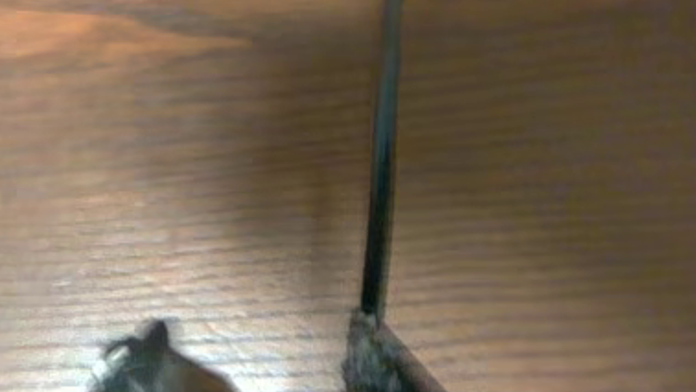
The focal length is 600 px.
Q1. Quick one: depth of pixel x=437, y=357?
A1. About 6.8 inches.

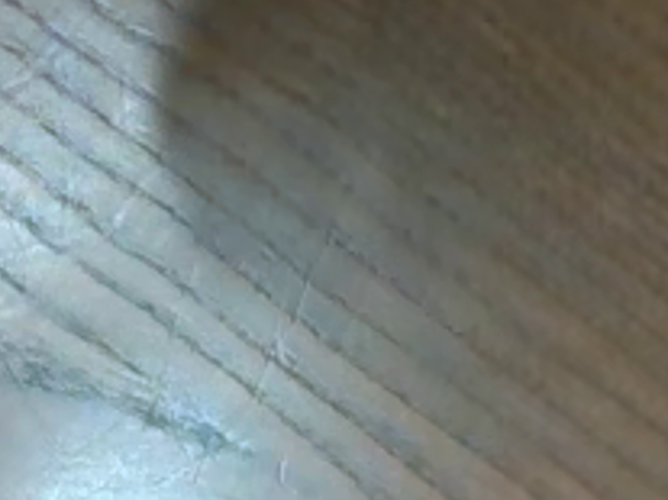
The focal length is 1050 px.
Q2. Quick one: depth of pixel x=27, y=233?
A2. About 6.5 inches.

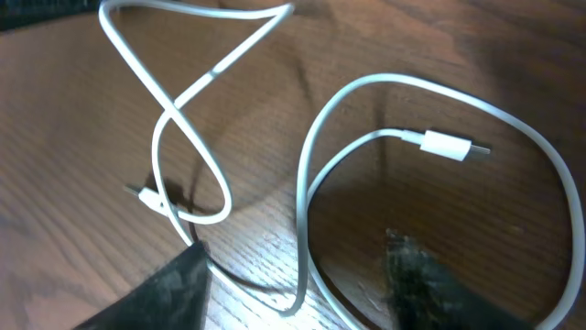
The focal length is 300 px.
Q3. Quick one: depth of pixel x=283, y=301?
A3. About 5.2 inches.

